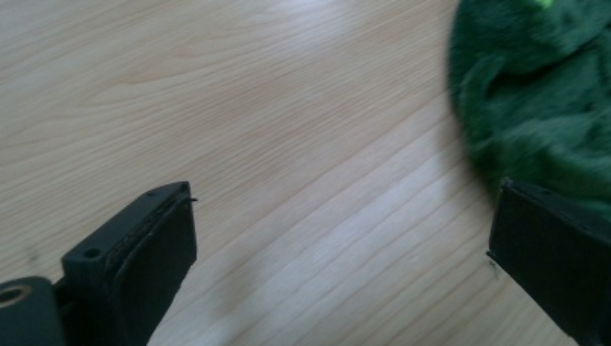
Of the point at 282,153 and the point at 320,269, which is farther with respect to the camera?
the point at 282,153

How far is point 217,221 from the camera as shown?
0.433ft

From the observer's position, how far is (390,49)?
170mm

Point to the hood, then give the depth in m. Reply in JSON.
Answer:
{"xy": [549, 107], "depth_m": 0.139}

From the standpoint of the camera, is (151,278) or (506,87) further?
(506,87)

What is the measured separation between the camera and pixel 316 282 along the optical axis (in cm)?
12.1

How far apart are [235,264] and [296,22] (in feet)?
0.434

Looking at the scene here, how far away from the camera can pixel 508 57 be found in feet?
0.474

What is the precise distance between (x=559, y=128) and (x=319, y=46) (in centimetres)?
11.3

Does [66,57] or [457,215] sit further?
[66,57]

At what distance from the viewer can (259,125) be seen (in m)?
0.152

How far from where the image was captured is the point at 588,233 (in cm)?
6.5

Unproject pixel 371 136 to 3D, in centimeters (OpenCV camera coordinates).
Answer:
(2.9, -1.6, 14.8)

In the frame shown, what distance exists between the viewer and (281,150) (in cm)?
14.6

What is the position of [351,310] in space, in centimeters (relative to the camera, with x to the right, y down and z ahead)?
(1.6, 4.9, 11.6)

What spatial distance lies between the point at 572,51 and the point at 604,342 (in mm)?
131

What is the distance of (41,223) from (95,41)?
4.06 inches

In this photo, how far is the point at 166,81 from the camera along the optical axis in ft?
0.542
